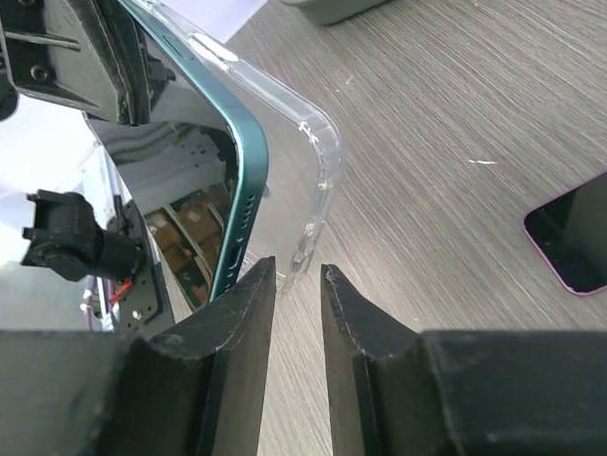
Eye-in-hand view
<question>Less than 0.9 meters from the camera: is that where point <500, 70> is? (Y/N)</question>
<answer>Y</answer>
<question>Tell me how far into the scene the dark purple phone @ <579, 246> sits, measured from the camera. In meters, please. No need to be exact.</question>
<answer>0.27 meters</answer>
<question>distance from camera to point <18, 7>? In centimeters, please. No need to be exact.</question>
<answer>16 centimeters</answer>
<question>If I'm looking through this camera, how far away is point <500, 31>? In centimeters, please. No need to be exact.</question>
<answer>36 centimeters</answer>
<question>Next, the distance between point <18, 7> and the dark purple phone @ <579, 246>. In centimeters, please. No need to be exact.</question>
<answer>35 centimeters</answer>
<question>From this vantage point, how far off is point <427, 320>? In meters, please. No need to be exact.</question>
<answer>0.32 meters</answer>
